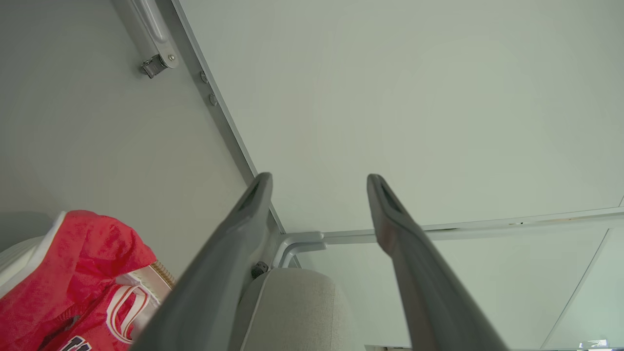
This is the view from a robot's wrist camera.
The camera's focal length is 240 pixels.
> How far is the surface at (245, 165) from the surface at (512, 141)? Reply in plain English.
The surface at (512, 141) lies at a distance from the surface at (245, 165) of about 0.835m.
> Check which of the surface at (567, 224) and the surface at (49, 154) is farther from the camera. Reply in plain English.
In terms of distance to the camera, between the surface at (567, 224) and the surface at (49, 154) the larger belongs to the surface at (567, 224).
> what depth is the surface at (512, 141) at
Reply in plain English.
The camera's distance to the surface at (512, 141) comes out to 0.615m.
